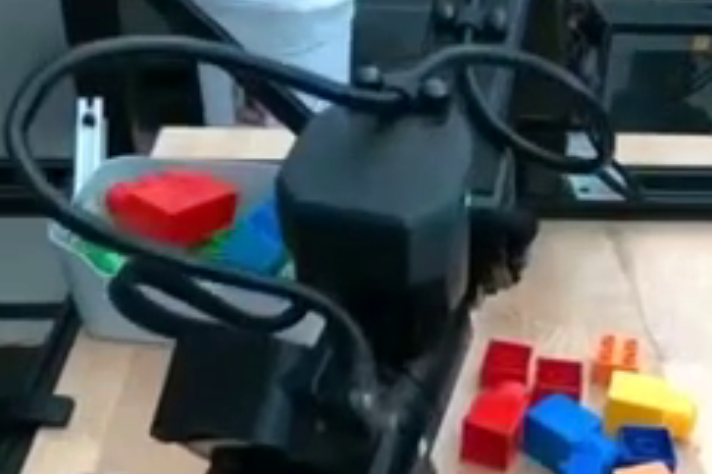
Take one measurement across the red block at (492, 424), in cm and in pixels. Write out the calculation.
Physical size ≈ 5.1 cm
Endpoints: (483, 463), (502, 386)
Size in pixels = sqrt((502 - 483)^2 + (463 - 386)^2) = 79 px
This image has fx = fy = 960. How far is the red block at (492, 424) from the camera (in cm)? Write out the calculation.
Distance = focal length * physical size / size in pixels = 960 * 5.1 / 79 = 62.0 cm
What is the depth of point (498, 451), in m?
0.578
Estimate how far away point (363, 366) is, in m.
0.295
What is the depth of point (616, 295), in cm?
74.9
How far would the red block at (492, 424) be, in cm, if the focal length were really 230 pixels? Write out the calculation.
Distance = focal length * physical size / size in pixels = 230 * 5.1 / 79 = 14.8 cm
